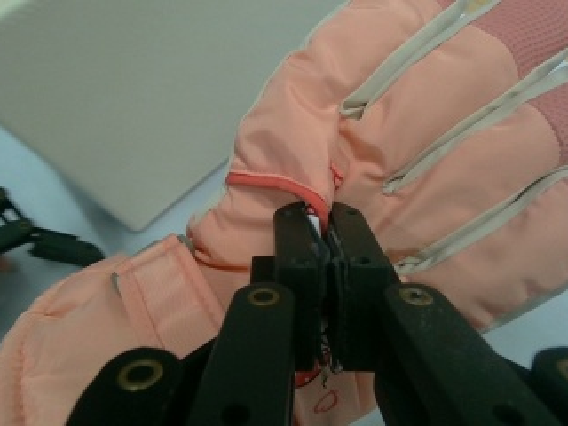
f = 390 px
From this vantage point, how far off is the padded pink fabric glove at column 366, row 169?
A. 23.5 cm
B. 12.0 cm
B
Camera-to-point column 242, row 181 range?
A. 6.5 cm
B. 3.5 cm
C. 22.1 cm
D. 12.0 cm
D
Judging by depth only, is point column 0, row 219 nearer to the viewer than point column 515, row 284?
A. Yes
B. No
B
